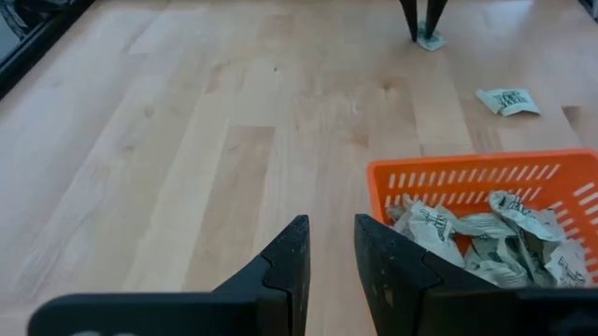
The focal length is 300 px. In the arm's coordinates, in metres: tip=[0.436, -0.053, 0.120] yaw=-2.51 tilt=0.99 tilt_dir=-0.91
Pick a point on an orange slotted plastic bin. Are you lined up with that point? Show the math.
Orange slotted plastic bin: at (551, 177)
Where the gripper would land, going straight down: (324, 306)
Offset right in the image ≈ 0.164 m
Offset up in the image ≈ 0.073 m
Image right, in the arm's axes = (cos(yaw), sin(yaw)) = (cos(-2.51), sin(-2.51)) = (-0.807, -0.590)
Image up, in the arm's axes = (-sin(yaw), cos(yaw)) = (0.590, -0.807)
Move = offset right × image right + offset up × image up = 0.164 × (-0.807, -0.590) + 0.073 × (0.590, -0.807) = (-0.089, -0.156) m
New position = tip + move = (0.436, -0.053) + (-0.089, -0.156) = (0.347, -0.209) m
Distance to move = √((-0.089)² + (-0.156)²) = 0.180 m
Lined up (within 0.02 m)? 0.180 ≥ 0.02, so no
